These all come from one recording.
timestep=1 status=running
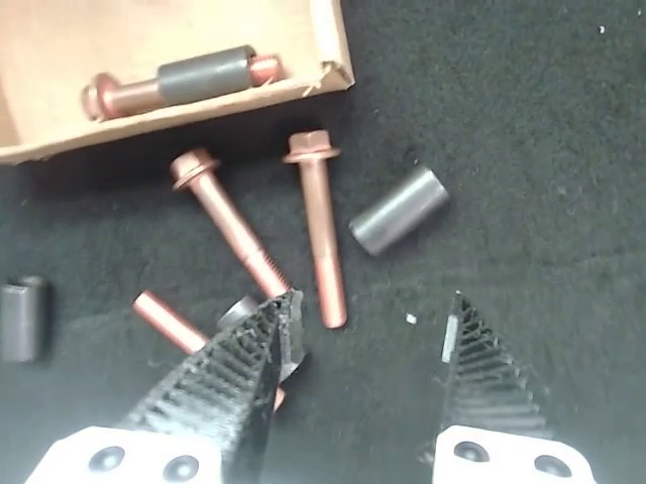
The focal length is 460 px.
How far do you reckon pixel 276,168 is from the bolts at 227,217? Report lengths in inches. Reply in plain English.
The segment joining pixel 276,168 and the bolts at 227,217 has a length of 1.1 inches.
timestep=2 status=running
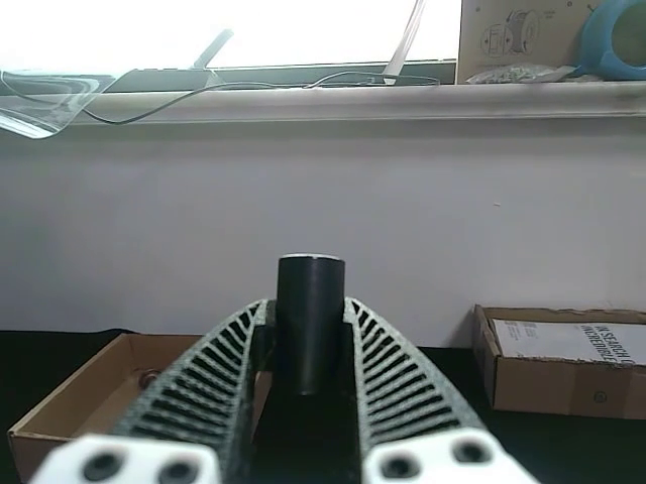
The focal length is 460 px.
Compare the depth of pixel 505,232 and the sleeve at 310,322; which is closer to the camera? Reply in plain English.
Of pixel 505,232 and the sleeve at 310,322, the camera is closer to the sleeve at 310,322.
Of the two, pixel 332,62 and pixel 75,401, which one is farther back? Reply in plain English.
Between pixel 75,401 and pixel 332,62, the one that lies farther from the camera is pixel 332,62.
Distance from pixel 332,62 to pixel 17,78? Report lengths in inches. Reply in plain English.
Pixel 17,78 and pixel 332,62 are 15.4 inches apart.
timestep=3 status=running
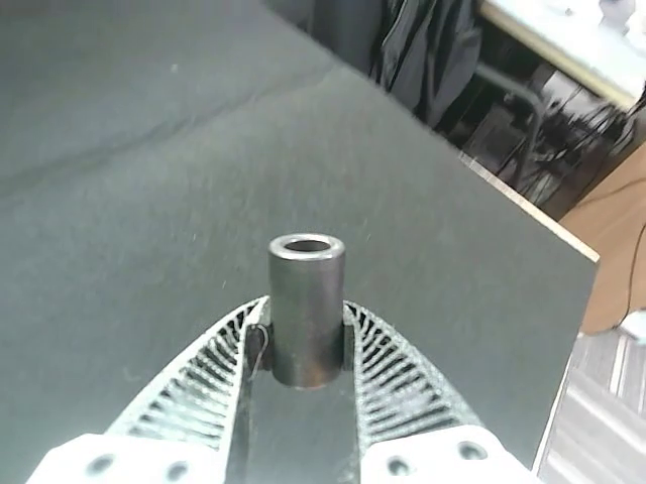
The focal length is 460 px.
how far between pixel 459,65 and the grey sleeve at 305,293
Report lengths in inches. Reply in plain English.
Pixel 459,65 and the grey sleeve at 305,293 sit about 25.3 inches from each other.
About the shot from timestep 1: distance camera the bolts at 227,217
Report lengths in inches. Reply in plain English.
The camera sees the bolts at 227,217 at a depth of 6.8 inches.
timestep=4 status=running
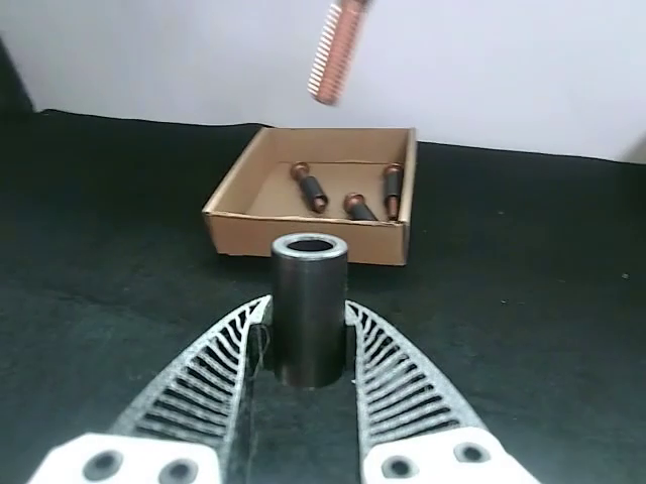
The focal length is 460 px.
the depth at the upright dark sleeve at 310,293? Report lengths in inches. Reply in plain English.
In this image, the depth of the upright dark sleeve at 310,293 is roughly 4.6 inches.
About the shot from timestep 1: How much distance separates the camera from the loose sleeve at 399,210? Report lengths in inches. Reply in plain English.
The loose sleeve at 399,210 lies at roughly 6.4 inches from the camera.
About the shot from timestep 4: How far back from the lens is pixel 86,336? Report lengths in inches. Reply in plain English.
The depth of pixel 86,336 is 13.3 inches.
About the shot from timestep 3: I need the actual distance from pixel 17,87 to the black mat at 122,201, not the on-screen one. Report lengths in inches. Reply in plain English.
The estimated distance from the black mat at 122,201 to pixel 17,87 is 4.5 inches.
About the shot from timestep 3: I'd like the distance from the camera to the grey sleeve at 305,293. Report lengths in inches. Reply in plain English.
The grey sleeve at 305,293 has a depth from the camera of 4.6 inches.
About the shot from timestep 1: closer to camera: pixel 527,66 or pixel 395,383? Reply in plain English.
Between pixel 527,66 and pixel 395,383, the one closer to the camera is pixel 527,66.
